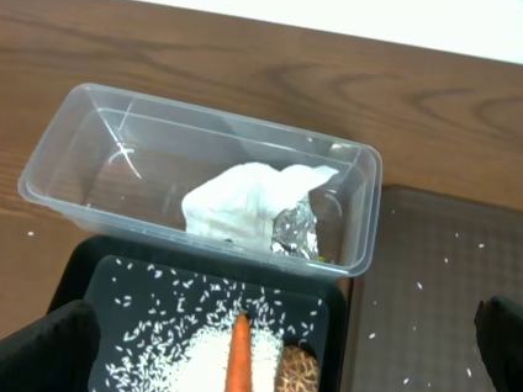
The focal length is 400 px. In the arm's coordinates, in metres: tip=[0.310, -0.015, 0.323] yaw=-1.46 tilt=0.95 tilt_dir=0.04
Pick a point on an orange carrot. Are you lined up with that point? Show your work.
Orange carrot: pixel (238, 370)
Going straight down, the gripper lands at: (251, 370)
Offset right in the picture ≈ -0.012 m
Offset up in the picture ≈ 0.000 m
Picture right, in the arm's axes = (cos(yaw), sin(yaw)) = (cos(-1.46), sin(-1.46)) = (0.111, -0.994)
Picture up, in the arm's axes = (-sin(yaw), cos(yaw)) = (0.994, 0.111)
Move = offset right * picture right + offset up * picture up = -0.012 * (0.111, -0.994) + 0.000 * (0.994, 0.111) = (-0.001, 0.012) m
Goal = tip + move = (0.310, -0.015) + (-0.001, 0.012) = (0.309, -0.003) m
Length of the move = sqrt((-0.001)^2 + 0.012^2) = 0.012 m
Lined up (within 0.02 m)? 0.012 < 0.02, so yes
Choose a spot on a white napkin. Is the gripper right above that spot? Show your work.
White napkin: pixel (232, 207)
Going straight down, the gripper lands at: (251, 370)
Offset right in the picture ≈ -0.030 m
Offset up in the picture ≈ 0.156 m
Picture right, in the arm's axes = (cos(yaw), sin(yaw)) = (cos(-1.46), sin(-1.46)) = (0.111, -0.994)
Picture up, in the arm's axes = (-sin(yaw), cos(yaw)) = (0.994, 0.111)
Move = offset right * picture right + offset up * picture up = -0.030 * (0.111, -0.994) + 0.156 * (0.994, 0.111) = (0.152, 0.047) m
Goal = tip + move = (0.310, -0.015) + (0.152, 0.047) = (0.462, 0.032) m
Length of the move = sqrt(0.152^2 + 0.047^2) = 0.159 m
Lined up (within 0.02 m)? 0.159 >= 0.02, so no
